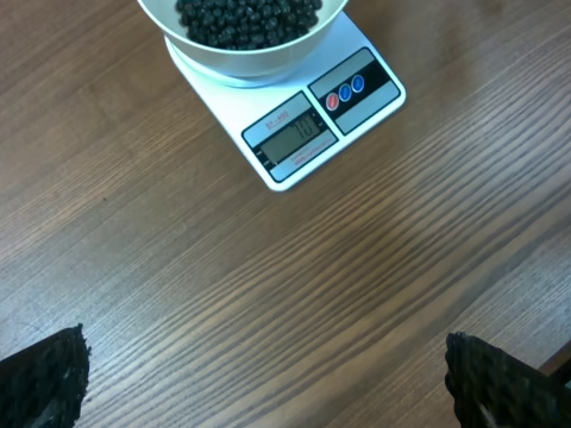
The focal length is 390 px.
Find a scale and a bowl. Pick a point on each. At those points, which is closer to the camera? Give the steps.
Scale: pixel (294, 114), depth ~ 33.3 cm
Bowl: pixel (268, 61), depth ~ 27.0 cm
Depths: 27.0 < 33.3
Closer: bowl
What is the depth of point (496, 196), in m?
0.344
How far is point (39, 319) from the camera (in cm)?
32.1
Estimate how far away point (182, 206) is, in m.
0.339
